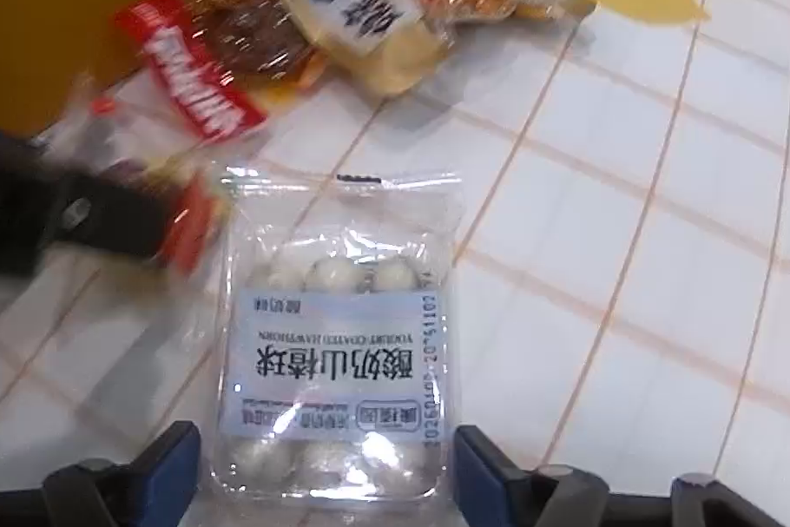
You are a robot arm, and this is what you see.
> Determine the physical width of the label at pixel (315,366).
3.9 centimeters
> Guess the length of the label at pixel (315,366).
5.7 centimeters
